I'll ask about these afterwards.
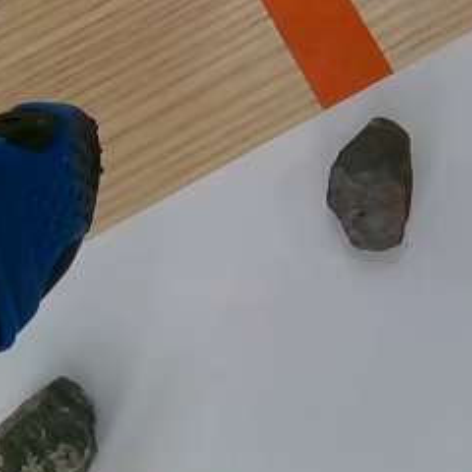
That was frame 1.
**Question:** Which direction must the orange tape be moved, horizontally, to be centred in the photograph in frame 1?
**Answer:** Left.

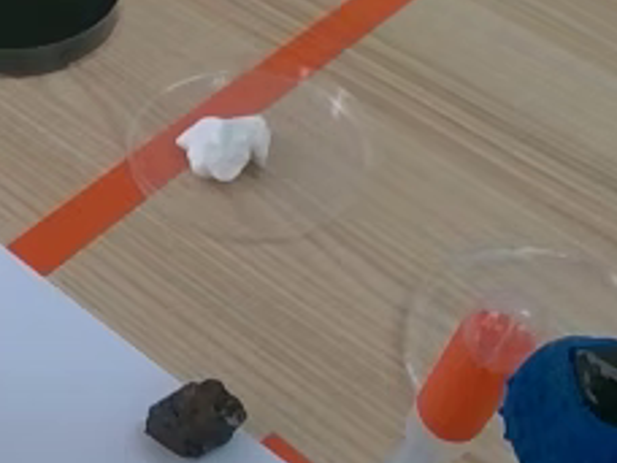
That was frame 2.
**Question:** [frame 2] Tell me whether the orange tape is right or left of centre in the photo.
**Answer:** Left.

